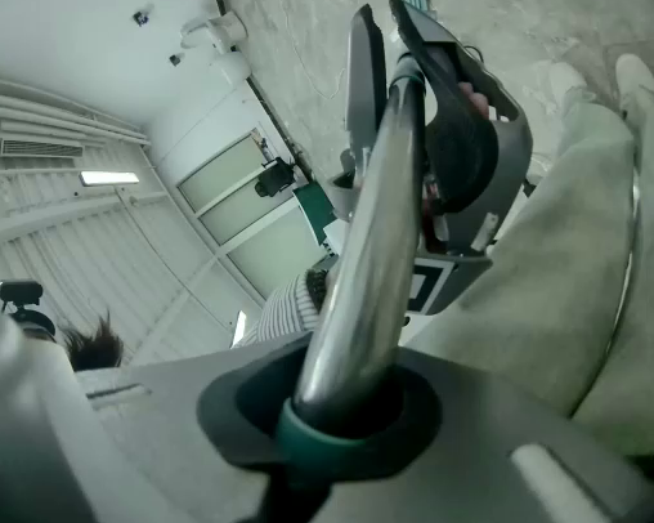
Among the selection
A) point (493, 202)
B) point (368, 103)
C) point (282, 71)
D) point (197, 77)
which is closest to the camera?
point (493, 202)

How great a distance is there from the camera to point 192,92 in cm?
241.5

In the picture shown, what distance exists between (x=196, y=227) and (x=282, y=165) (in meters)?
2.327

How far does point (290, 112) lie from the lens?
2320 millimetres

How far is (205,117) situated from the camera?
2.792 m

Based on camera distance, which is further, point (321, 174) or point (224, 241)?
point (224, 241)

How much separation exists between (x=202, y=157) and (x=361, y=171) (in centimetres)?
443.0

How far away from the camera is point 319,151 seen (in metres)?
2.369

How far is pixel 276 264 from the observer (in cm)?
441.9

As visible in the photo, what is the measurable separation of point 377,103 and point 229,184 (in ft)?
14.207

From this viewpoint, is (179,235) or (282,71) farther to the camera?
(179,235)

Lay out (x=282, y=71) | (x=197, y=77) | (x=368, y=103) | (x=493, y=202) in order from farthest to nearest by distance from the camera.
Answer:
(x=197, y=77), (x=282, y=71), (x=368, y=103), (x=493, y=202)

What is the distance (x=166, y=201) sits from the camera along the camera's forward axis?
320.1 centimetres

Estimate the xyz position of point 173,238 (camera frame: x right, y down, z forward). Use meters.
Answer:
(-2.847, -0.347, 3.034)

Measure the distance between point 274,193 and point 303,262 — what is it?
1699 millimetres

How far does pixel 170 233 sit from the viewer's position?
302.1 cm

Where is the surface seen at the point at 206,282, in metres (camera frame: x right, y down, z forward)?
(-2.266, 0.446, 3.358)

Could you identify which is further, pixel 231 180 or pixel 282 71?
pixel 231 180

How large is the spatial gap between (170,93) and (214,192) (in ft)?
7.367

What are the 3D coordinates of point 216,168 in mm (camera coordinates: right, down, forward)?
(-2285, -1874, 3396)

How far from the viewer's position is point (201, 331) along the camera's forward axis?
2.609m

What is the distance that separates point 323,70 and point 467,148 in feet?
5.255

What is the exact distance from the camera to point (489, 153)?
0.197 ft
